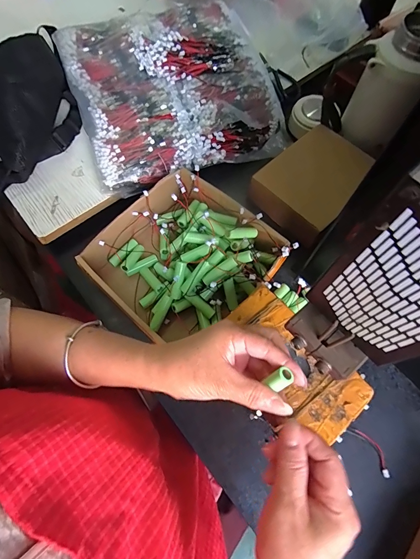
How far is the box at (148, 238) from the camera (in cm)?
43.8
